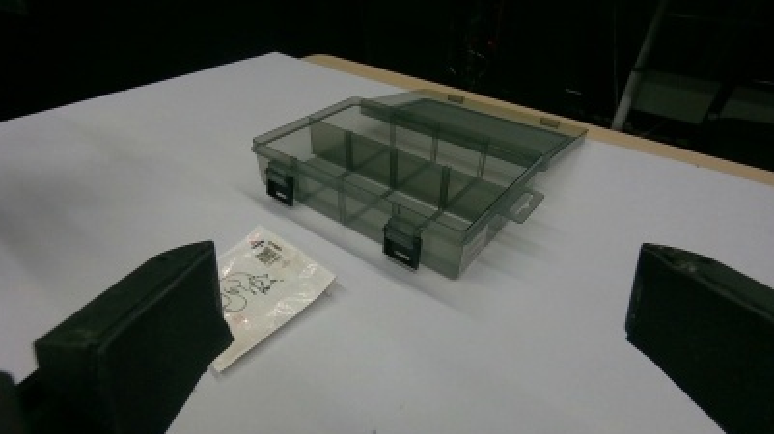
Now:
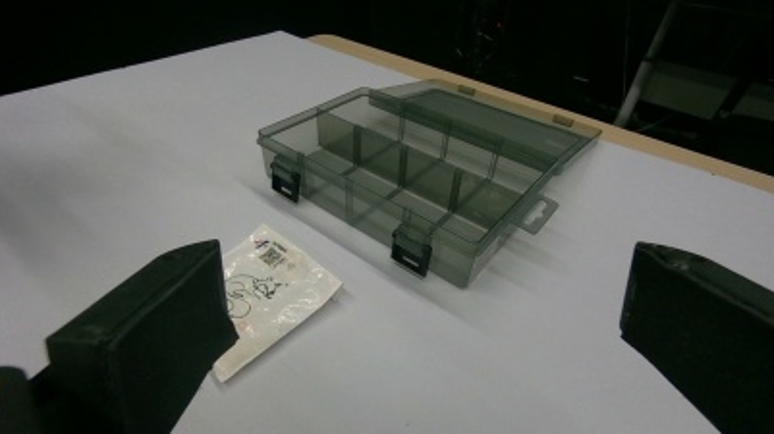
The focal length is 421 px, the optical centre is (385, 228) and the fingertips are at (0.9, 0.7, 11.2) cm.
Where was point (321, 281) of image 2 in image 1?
[315, 275]
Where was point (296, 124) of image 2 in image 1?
[291, 132]
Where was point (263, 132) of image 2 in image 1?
[258, 139]
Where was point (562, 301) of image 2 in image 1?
[552, 288]
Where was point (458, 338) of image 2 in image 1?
[450, 325]
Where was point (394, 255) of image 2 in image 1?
[386, 250]
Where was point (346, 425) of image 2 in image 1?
[341, 409]
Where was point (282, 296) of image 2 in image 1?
[278, 290]
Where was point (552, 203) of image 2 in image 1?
[539, 195]
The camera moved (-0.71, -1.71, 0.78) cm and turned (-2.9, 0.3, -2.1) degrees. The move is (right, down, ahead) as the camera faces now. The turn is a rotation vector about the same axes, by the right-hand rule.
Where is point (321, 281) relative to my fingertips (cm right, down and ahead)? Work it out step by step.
In image 1: (315, 275)
Lens distortion: small
Without the rotation = (315, 275) rotated by (2.9, -0.3, 2.1) degrees = (312, 251)
Disparity in y = 251 - 281 = -30 px
Pixels from centre = 251 - 228 = 23 px
Depth = (focal length × move down - pixels from centre × move ahead) / disparity = (421 × (-1.71) - 23 × 0.78) / (-30) = (-719.91 - 17.94) / (-30) = -737.85 / (-30) = 24.6 cm
Right of the camera = (x - centre x) × depth / focal length = (321 - 385) × 24.6 / 421 = -3.7 cm
Down from the camera = (y - centre y) × depth / focal length = (281 - 228) × 24.6 / 421 = 3.1 cm
From the fingertips = (right, down, depth) - fingertips = (-3.7, 3.1, 24.6) - (0.9, 0.7, 11.2) = (-4.6, 2.4, 13.4) cm
Would the fingertips close on that exact spot? no
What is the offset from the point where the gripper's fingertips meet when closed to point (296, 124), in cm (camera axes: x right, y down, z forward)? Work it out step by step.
In image 1: (291, 132)
Lens distortion: small
Without the rotation = (291, 132) rotated by (2.9, -0.3, 2.1) degrees = (291, 106)
Disparity in y = 106 - 124 = -18 px
Pixels from centre = 106 - 228 = -122 px
Depth = (focal length × move down - pixels from centre × move ahead) / disparity = (421 × (-1.71) - (-122) × 0.78) / (-18) = (-719.91 - (-95.16)) / (-18) = -624.75 / (-18) = 34.7 cm
Right of the camera = (x - centre x) × depth / focal length = (296 - 385) × 34.7 / 421 = -7.3 cm
Down from the camera = (y - centre y) × depth / focal length = (124 - 228) × 34.7 / 421 = -8.6 cm
From the fingertips = (right, down, depth) - fingertips = (-7.3, -8.6, 34.7) - (0.9, 0.7, 11.2) = (-8.2, -9.3, 23.5) cm
Would the fingertips close on that exact spot? no
